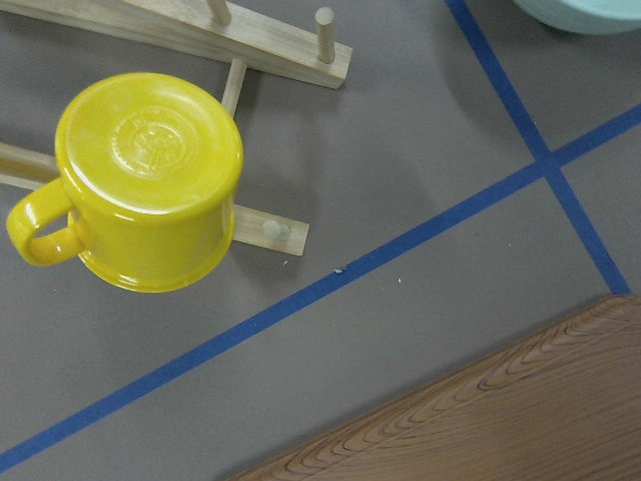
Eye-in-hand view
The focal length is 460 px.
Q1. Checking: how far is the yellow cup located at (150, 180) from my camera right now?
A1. Approximately 16.5 centimeters.

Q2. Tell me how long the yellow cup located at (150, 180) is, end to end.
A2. Approximately 9.3 centimeters.

